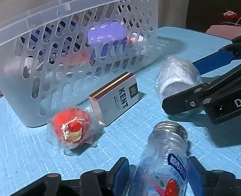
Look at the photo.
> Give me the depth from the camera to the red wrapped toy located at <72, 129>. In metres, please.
0.186 metres
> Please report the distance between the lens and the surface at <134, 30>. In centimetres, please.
27.7 centimetres
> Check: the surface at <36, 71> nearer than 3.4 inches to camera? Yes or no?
no
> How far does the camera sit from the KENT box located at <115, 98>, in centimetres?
21.6 centimetres
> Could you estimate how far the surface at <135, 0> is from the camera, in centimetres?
25.1 centimetres
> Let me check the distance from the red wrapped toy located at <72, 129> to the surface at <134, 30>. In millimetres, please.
164 millimetres
